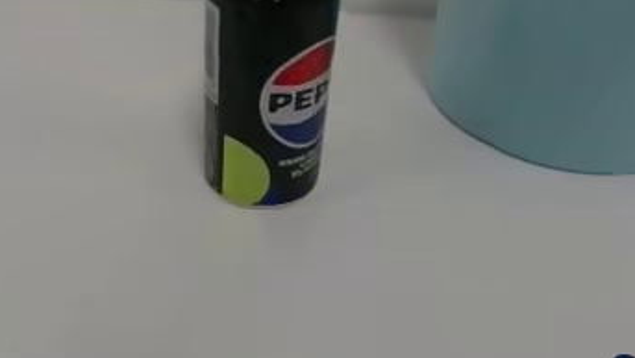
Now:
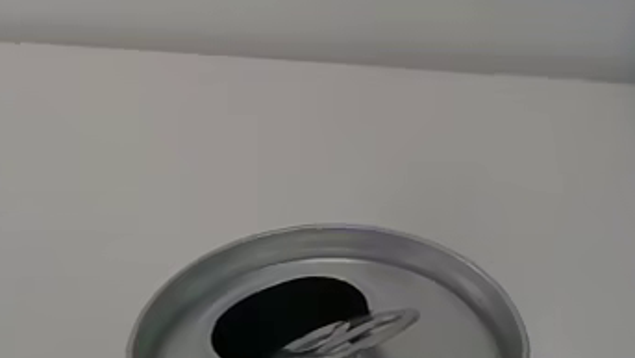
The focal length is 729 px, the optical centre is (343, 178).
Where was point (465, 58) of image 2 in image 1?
out of view
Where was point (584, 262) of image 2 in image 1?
[346, 82]
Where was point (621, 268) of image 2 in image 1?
[366, 84]
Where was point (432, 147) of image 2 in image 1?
hidden
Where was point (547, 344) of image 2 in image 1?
[332, 110]
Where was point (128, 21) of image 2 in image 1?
out of view
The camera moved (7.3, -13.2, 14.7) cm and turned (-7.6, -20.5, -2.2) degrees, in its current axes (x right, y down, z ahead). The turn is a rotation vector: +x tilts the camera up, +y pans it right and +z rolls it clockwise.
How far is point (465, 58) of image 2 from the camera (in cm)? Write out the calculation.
Same point in image 1: out of view, so can't triangulate
Estimated depth: about 31.2 cm
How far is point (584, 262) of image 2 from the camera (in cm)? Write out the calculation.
Same point in image 1: (346, 82)
Lens distortion: small
Corrected for the turn = (346, 82) rotated by (7.6, 20.5, 2.2) degrees = (630, -25)
Parallax in y = -25 - 262 = -287 px
Pixels from centre = -25 - 178 = -203 px
Depth = (focal length * move down - pixels from centre * move ahead) / parallax = (729 * (-13.2) - (-203) * 14.7) / (-287) = (-9622.8 - (-2984.1)) / (-287) = -6638.7 / (-287) = 23.1 cm
